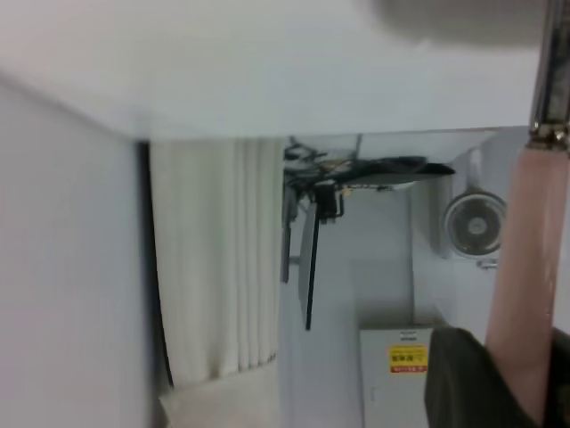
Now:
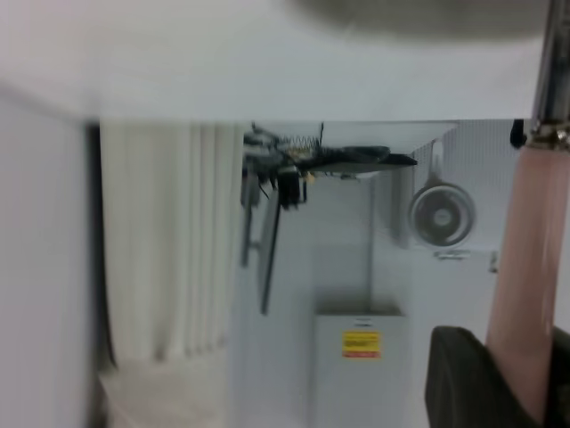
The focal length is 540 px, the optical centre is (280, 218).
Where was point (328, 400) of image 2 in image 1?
[375, 417]
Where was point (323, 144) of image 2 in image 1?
[360, 157]
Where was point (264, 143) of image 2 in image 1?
[302, 157]
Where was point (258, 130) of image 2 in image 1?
[297, 144]
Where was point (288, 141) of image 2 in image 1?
[324, 154]
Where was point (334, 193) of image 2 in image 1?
[370, 205]
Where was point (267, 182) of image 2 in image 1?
[304, 196]
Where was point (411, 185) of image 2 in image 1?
[448, 195]
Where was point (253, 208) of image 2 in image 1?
[291, 223]
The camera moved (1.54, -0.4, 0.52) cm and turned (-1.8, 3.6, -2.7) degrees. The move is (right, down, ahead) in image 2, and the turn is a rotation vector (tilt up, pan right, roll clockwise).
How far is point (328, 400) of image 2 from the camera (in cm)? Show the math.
Same point in image 1: (375, 417)
Lens distortion: small
With the camera's turn undone = (375, 417) rotated by (1.8, -3.6, 2.7) degrees = (331, 400)
Disparity in x = 331 - 328 = 3 px, too small to triangulate
Depth ≈ 244.5 cm
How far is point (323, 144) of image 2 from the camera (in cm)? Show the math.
Same point in image 1: (360, 157)
Lens distortion: small
With the camera's turn undone = (360, 157) rotated by (1.8, -3.6, 2.7) degrees = (329, 143)
Disparity in x = 329 - 323 = 6 px, too small to triangulate
Depth ≈ 130.2 cm
